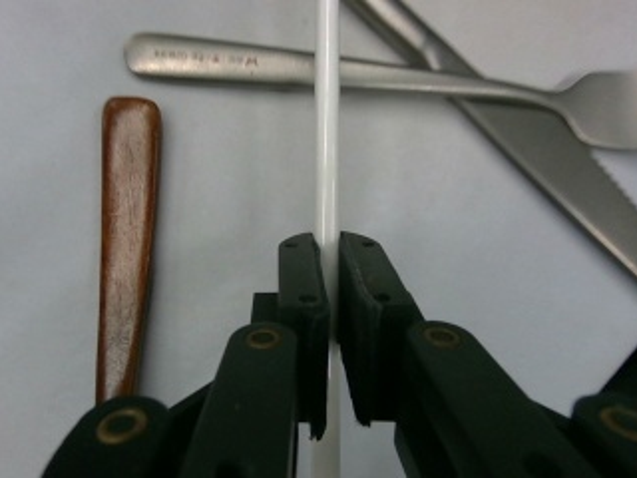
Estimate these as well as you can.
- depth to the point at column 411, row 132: 13.5 centimetres.
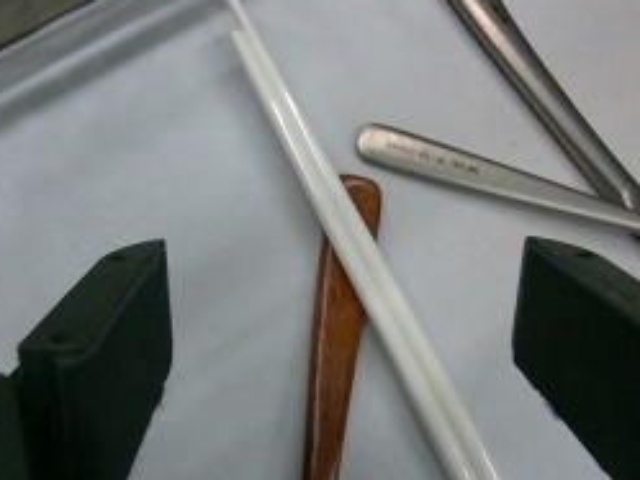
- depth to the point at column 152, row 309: 8.9 centimetres.
